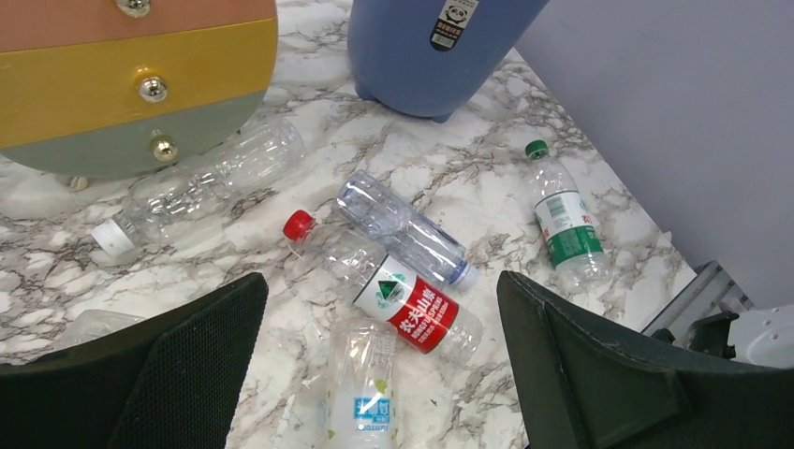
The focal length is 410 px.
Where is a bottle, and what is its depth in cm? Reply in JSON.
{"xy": [389, 292], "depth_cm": 39.0}
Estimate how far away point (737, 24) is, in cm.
55.6
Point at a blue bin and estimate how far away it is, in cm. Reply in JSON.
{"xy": [428, 46], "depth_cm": 45.7}
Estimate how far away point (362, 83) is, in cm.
55.6
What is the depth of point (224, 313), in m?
0.113
